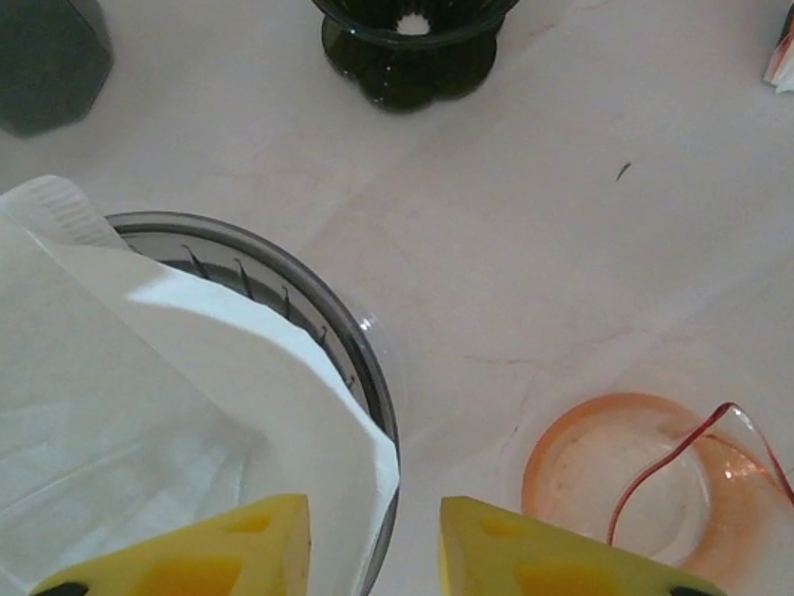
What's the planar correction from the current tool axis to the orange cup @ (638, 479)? 13.3 cm to the right, then 13.2 cm down.
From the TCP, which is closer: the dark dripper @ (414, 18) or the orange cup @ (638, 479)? The orange cup.
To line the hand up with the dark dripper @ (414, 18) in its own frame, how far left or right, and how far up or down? 2.2 cm to the right, then 7.4 cm up.
